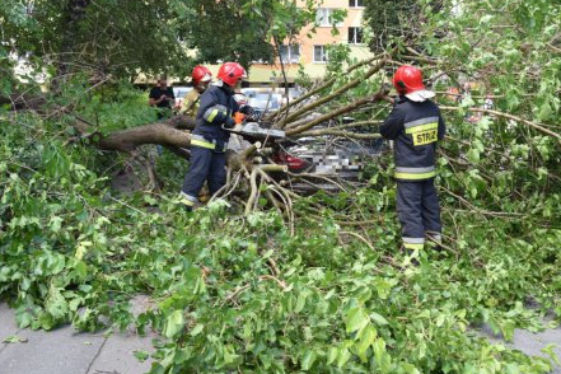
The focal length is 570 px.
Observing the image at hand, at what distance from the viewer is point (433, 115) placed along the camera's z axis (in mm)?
4687

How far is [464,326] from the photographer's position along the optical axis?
334cm

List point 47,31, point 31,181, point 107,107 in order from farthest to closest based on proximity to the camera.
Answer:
point 47,31
point 107,107
point 31,181

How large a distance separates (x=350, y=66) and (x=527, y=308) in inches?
121

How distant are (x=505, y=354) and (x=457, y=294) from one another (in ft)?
2.47

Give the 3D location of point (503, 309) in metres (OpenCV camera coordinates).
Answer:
(1.65, 0.91, 4.17)

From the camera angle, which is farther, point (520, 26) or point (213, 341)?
point (520, 26)

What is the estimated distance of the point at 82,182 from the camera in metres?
4.60

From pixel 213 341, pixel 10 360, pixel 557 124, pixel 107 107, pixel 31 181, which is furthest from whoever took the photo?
pixel 107 107

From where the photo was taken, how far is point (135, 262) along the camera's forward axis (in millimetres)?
4004

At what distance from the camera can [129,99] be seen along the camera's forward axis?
27.3ft

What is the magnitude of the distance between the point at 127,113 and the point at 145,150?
1.33 meters

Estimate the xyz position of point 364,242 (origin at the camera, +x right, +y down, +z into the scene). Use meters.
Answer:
(0.68, 0.45, 4.61)

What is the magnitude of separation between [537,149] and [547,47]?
0.94 m

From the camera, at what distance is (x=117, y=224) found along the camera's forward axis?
463 centimetres

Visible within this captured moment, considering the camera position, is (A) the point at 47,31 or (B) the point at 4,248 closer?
(B) the point at 4,248

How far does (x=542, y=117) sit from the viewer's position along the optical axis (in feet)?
14.0

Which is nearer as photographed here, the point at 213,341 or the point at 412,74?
the point at 213,341

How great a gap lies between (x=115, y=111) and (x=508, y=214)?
4.83 metres

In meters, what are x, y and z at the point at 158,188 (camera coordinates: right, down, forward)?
(-1.30, 0.02, 6.29)

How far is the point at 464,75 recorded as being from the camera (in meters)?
5.13

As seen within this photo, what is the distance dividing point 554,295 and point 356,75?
9.56 feet

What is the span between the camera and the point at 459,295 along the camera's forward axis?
3.77 metres
